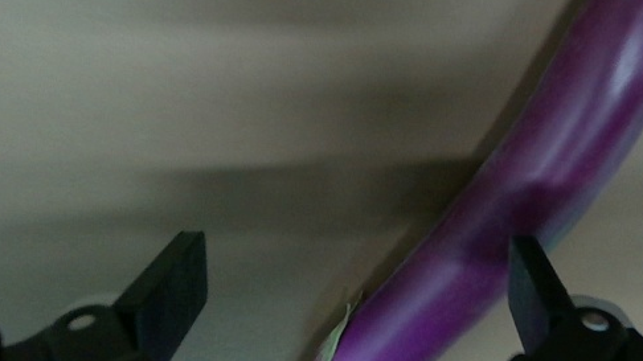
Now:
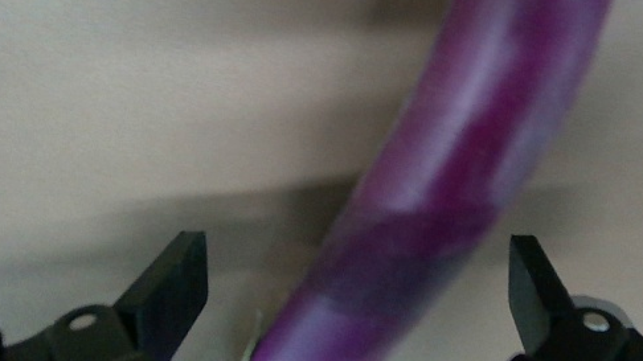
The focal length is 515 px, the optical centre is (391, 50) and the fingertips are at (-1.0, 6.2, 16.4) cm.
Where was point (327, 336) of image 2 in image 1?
[403, 331]
